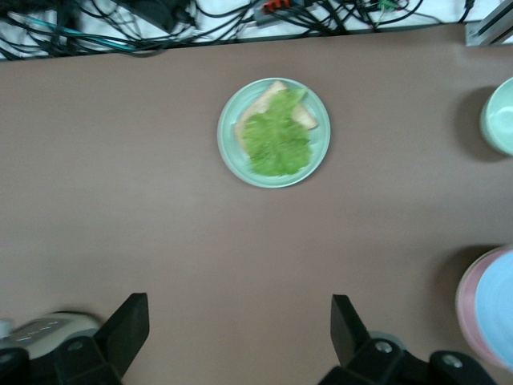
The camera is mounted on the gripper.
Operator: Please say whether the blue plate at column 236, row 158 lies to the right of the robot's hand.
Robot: no
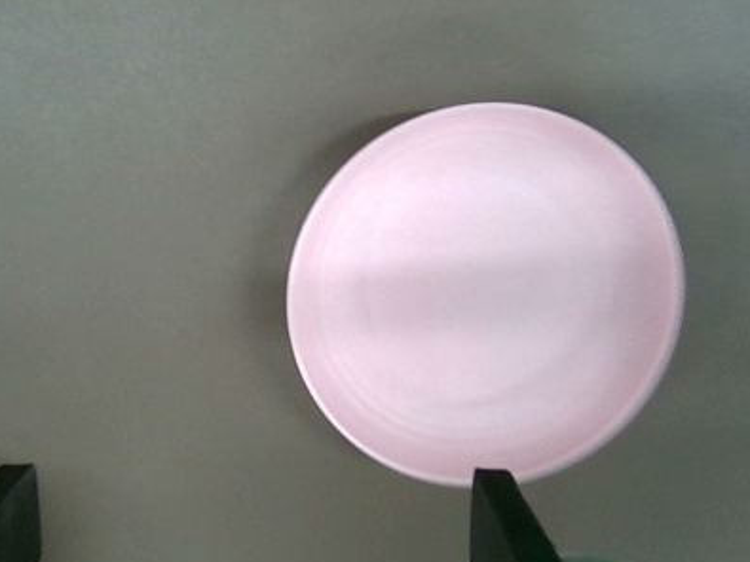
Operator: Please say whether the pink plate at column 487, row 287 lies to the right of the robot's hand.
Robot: yes
